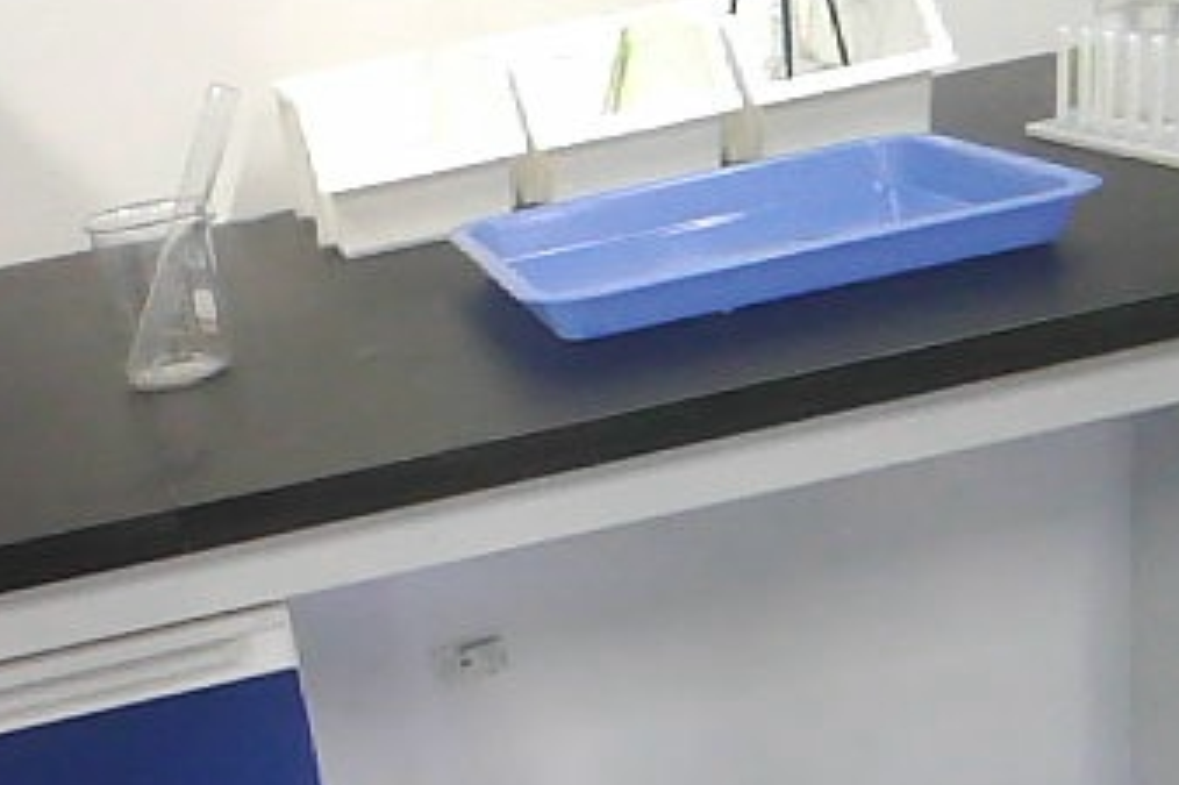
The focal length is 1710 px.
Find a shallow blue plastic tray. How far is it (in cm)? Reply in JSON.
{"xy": [681, 232], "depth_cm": 113.1}
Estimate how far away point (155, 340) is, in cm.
100.3
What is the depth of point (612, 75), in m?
1.290
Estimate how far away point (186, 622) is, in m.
0.860
